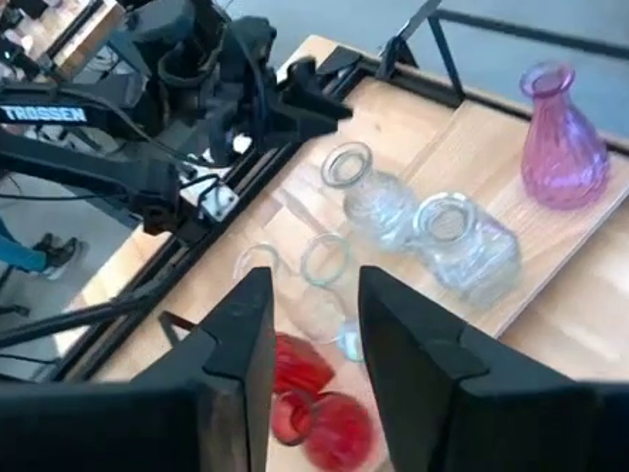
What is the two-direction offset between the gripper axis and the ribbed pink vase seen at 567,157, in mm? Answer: Right 241mm, down 33mm
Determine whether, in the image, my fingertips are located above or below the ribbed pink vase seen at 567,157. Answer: Below
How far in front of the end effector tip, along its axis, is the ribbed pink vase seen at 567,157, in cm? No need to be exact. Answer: Roughly 28cm
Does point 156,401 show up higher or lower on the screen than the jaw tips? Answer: Lower
